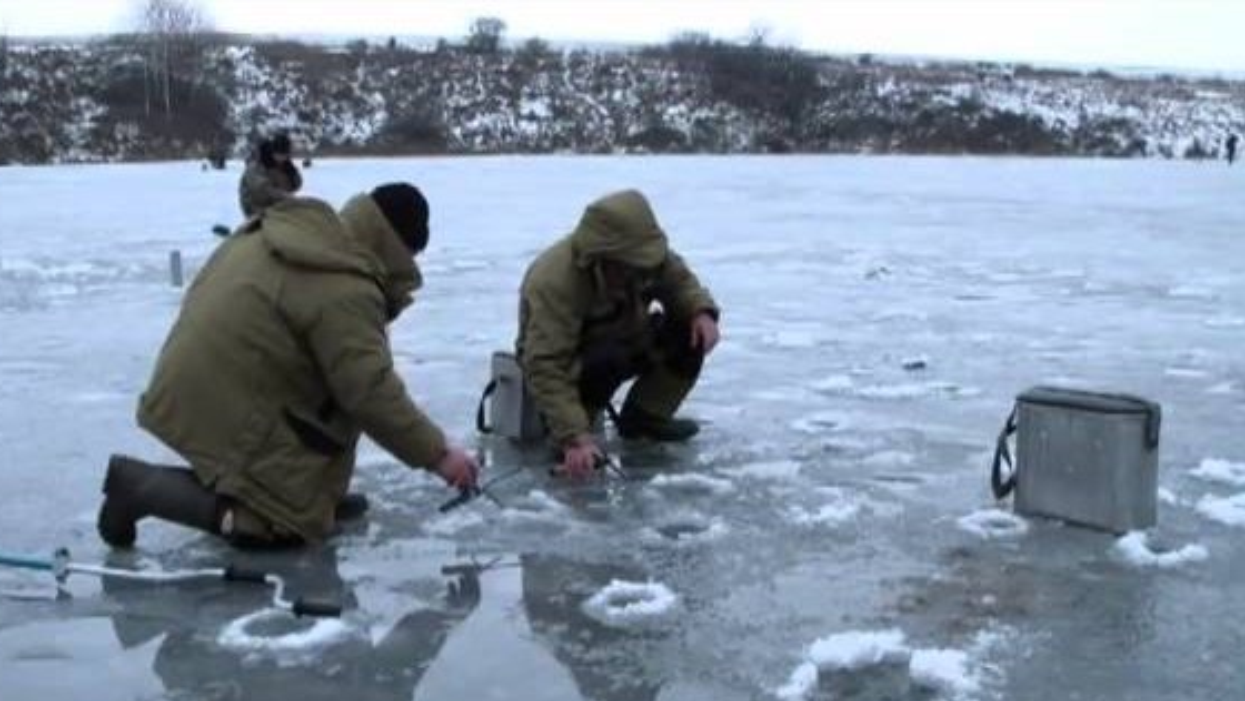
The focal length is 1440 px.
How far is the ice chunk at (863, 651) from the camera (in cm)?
372.5
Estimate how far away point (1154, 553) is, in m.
4.613
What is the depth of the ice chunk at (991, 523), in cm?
503.9
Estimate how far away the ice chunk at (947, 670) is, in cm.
362.5
